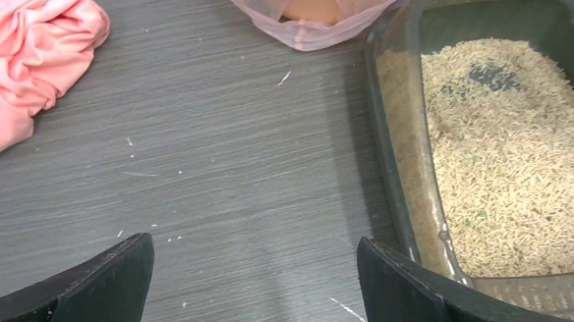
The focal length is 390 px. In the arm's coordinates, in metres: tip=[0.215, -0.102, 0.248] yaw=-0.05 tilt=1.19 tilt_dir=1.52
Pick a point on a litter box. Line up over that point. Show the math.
Litter box: pixel (525, 5)
Where the gripper would land: (254, 290)
Error right in the image ≈ 0.280 m
Error up in the image ≈ 0.287 m
Image right, in the arm's axes = (cos(yaw), sin(yaw)) = (cos(-0.05), sin(-0.05)) = (0.999, -0.050)
Image up, in the arm's axes = (-sin(yaw), cos(yaw)) = (0.050, 0.999)
Move = error right × image right + error up × image up = 0.280 × (0.999, -0.050) + 0.287 × (0.050, 0.999) = (0.294, 0.273) m
New position = tip + move = (0.215, -0.102) + (0.294, 0.273) = (0.509, 0.171) m
Length of the move = √(0.294² + 0.273²) = 0.401 m
Lined up to begin with (within 0.02 m)? 0.401 ≥ 0.02, so no
